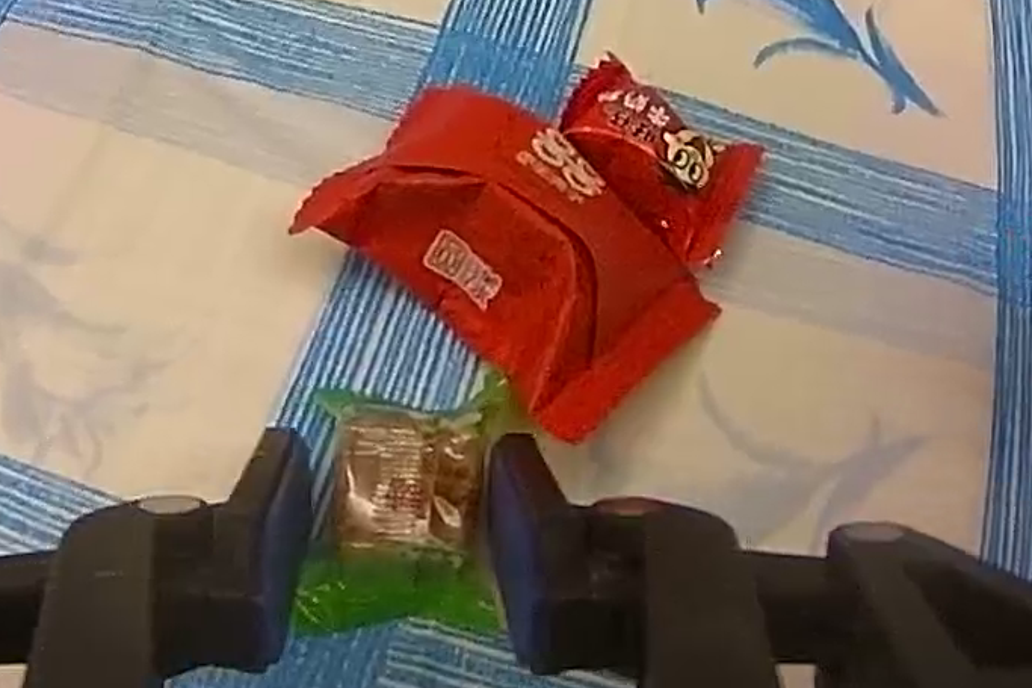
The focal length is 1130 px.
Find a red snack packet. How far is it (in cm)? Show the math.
Pixel: (479, 203)
Endpoints: (386, 148), (657, 362)
Span in pixels = sqrt((657 - 386)^2 + (362 - 148)^2) = 345 px
True span: about 5.6 cm
Distance = focal length * true span / span in pixels = 1130 * 5.6 / 345 = 18.3 cm
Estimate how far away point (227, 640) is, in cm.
9.8
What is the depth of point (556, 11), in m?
0.233
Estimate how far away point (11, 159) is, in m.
0.205
